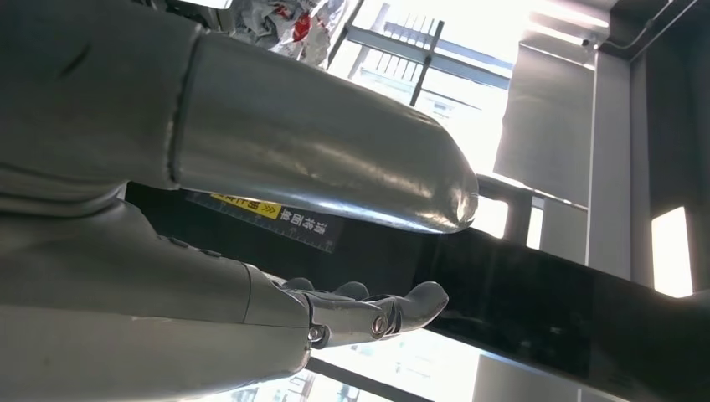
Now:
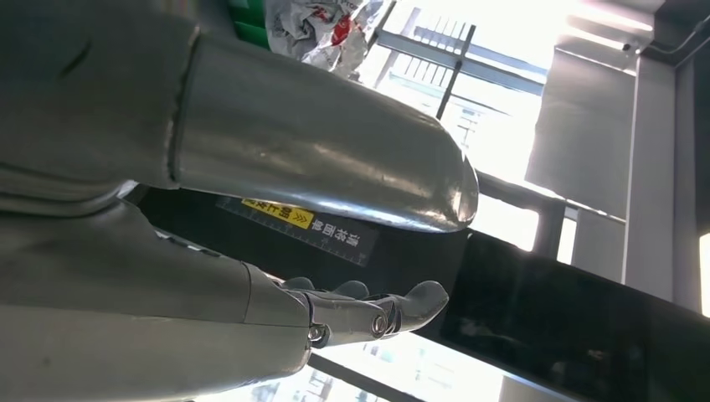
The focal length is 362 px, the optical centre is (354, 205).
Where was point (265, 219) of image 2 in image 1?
[234, 211]
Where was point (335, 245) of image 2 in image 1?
[303, 234]
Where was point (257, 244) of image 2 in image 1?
[227, 236]
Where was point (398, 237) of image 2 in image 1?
[365, 224]
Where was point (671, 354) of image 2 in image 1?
[612, 321]
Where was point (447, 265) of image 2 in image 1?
[411, 249]
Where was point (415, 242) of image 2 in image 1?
[381, 228]
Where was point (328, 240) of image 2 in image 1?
[296, 229]
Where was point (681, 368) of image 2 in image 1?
[620, 333]
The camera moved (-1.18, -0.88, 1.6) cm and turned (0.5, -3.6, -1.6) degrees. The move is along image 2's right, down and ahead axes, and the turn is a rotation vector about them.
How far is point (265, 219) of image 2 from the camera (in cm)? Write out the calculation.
Match in image 1: (234, 211)
Lens distortion: small
Corrected for the turn = (234, 211) rotated by (-0.5, 3.6, 1.6) degrees = (259, 211)
Parallax in y = 211 - 219 = -8 px, too small to triangulate
Depth by eye ≈ 43.2 cm
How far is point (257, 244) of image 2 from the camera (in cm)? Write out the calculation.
Match in image 1: (227, 236)
Lens distortion: small
Corrected for the turn = (227, 236) rotated by (-0.5, 3.6, 1.6) degrees = (251, 235)
Parallax in y = 235 - 244 = -9 px, too small to triangulate
Depth by eye ≈ 41.9 cm
